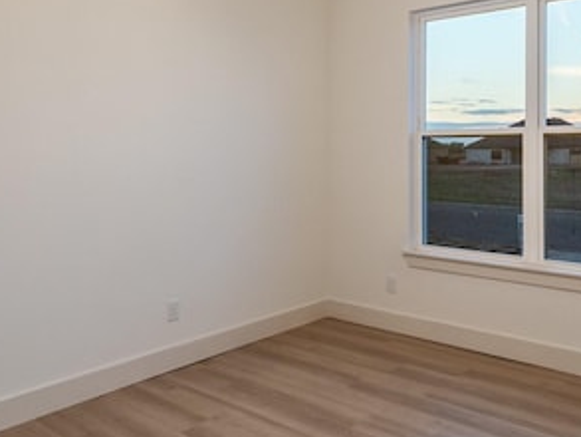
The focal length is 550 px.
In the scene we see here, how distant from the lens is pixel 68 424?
291 centimetres

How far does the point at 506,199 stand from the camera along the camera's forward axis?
3.53 metres

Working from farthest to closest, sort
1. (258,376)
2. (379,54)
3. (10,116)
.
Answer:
(379,54), (258,376), (10,116)

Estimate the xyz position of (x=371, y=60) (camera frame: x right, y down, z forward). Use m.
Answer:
(0.63, -1.20, 4.02)

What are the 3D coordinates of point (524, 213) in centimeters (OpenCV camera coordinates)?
(150, -3, 339)

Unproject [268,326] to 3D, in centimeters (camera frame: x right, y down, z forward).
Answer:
(-12, 73, 406)

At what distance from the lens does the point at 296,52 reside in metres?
4.06

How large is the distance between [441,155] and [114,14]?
232 cm

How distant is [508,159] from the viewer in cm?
350

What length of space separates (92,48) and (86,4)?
0.23 m

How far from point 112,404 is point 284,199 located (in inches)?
66.9

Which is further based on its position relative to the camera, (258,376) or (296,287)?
(296,287)

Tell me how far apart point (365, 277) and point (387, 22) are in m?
1.91

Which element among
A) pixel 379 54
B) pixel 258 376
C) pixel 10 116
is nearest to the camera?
pixel 10 116

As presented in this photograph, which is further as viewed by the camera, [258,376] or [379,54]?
[379,54]

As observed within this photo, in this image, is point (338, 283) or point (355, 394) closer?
point (355, 394)

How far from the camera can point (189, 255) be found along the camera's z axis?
11.7ft

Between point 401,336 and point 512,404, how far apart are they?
1.17 meters

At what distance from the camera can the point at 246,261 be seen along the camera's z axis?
3898 millimetres

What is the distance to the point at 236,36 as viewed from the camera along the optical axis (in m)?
3.65

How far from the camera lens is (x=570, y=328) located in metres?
3.20

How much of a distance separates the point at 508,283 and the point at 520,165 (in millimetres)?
751

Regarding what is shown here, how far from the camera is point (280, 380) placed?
3.29 metres
